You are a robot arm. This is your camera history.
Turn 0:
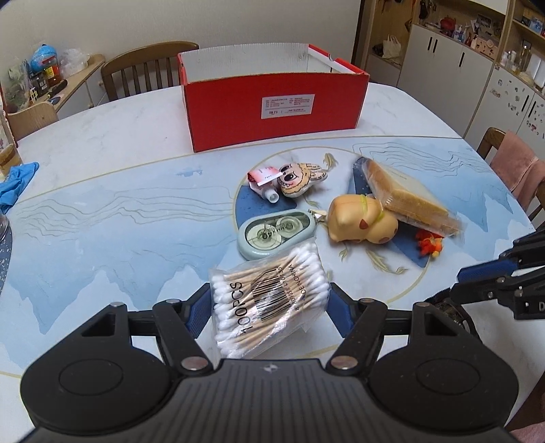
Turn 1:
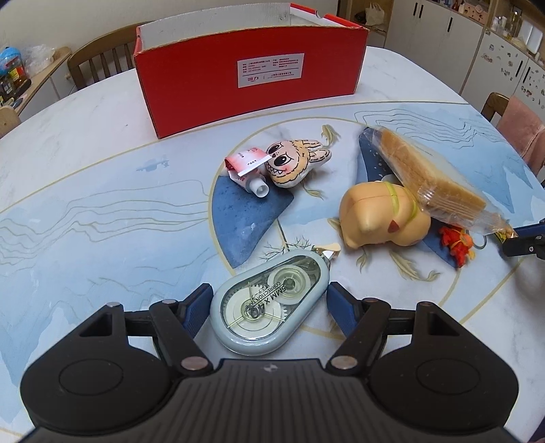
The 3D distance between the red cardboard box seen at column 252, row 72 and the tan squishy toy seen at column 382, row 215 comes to 21 centimeters.
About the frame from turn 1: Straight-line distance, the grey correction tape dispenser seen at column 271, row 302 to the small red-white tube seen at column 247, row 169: 11 centimeters.
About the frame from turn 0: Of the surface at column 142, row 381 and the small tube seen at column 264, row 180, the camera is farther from the small tube seen at column 264, row 180.
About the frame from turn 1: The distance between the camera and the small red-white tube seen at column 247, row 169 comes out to 20 centimeters.
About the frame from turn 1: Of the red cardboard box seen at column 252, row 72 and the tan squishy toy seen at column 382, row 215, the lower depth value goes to the tan squishy toy.
